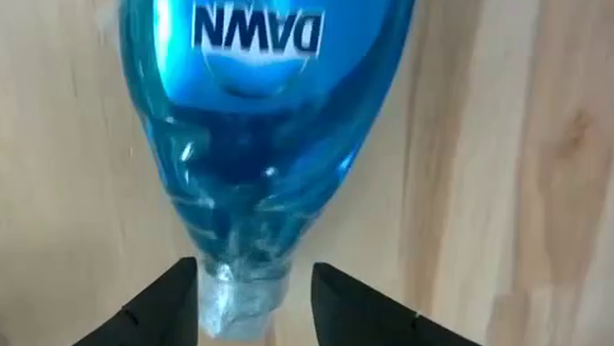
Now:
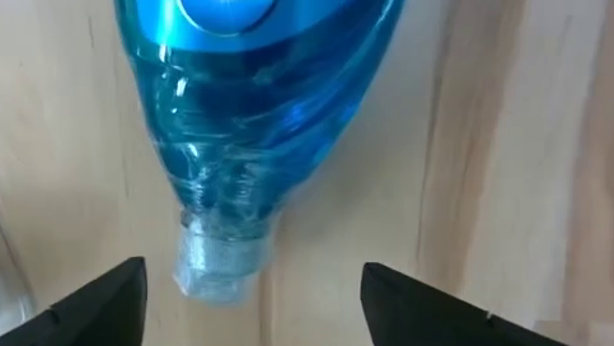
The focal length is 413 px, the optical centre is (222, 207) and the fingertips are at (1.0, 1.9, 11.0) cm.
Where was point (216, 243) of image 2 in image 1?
[244, 287]
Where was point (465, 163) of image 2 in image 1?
[435, 177]
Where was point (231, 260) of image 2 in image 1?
[259, 299]
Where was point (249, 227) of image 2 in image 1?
[276, 267]
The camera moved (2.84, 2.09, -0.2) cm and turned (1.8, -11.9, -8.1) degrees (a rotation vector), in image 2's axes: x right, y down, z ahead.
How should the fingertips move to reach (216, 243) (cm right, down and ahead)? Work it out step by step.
Same point in image 1: (244, 287)
Lens distortion: small
With the camera's turn undone = (244, 287) rotated by (-1.8, 11.9, 8.1) degrees = (319, 312)
Parallax in x = 319 - 216 = 103 px
Pixels from centre = 319 - 222 = 97 px
Depth = (focal length * move right - pixels from centre * move ahead) / parallax = (413 * 2.84 - 97 * (-0.2)) / 103 = (1172.92 - (-19.4)) / 103 = 1192.32 / 103 = 11.6 cm
Right of the camera = (x - centre x) * depth / focal length = (216 - 222) * 11.6 / 413 = -0.2 cm
Down from the camera = (y - centre y) * depth / focal length = (243 - 207) * 11.6 / 413 = 1.0 cm
From the fingertips = (right, down, depth) - fingertips = (-0.2, 1.0, 11.6) - (1.0, 1.9, 11.0) = (-1.2, -0.9, 0.6) cm
Between the fingers? maybe
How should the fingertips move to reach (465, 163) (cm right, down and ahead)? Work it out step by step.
Same point in image 1: (435, 177)
Lens distortion: small
With the camera's turn undone = (435, 177) rotated by (-1.8, 11.9, 8.1) degrees = (560, 228)
Parallax in x = 560 - 465 = 95 px
Pixels from centre = 560 - 222 = 338 px
Depth = (focal length * move right - pixels from centre * move ahead) / parallax = (413 * 2.84 - 338 * (-0.2)) / 95 = (1172.92 - (-67.6)) / 95 = 1240.52 / 95 = 13.1 cm
Right of the camera = (x - centre x) * depth / focal length = (465 - 222) * 13.1 / 413 = 7.7 cm
Down from the camera = (y - centre y) * depth / focal length = (163 - 207) * 13.1 / 413 = -1.4 cm
From the fingertips = (right, down, depth) - fingertips = (7.7, -1.4, 13.1) - (1.0, 1.9, 11.0) = (6.7, -3.3, 2.1) cm
Between the fingers? no
